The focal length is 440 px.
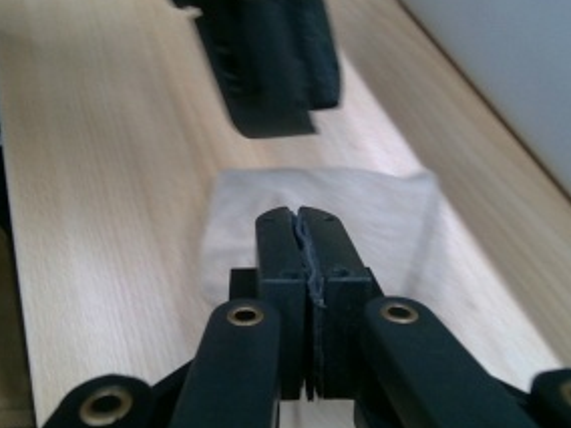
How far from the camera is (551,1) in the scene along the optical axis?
156mm

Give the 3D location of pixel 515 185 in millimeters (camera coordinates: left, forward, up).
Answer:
(-97, 192, 12)

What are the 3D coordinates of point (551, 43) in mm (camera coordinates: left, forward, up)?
(-96, 163, 62)

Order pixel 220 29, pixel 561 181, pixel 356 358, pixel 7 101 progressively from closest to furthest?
pixel 356 358, pixel 220 29, pixel 561 181, pixel 7 101

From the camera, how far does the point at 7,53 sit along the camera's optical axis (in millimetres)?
231

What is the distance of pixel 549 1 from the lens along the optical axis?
15.6 cm

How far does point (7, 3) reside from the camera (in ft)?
0.82

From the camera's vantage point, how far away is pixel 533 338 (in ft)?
0.53

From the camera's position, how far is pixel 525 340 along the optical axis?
16.2 cm

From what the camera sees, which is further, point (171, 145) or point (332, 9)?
point (332, 9)

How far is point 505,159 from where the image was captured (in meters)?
0.20

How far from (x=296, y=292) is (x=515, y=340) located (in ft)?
0.43

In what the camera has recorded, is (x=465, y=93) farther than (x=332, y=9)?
No

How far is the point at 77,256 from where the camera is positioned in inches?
6.88

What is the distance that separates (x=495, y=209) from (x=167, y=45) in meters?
0.18

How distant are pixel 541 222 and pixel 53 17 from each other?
273 millimetres

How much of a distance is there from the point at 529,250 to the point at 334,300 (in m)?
0.14
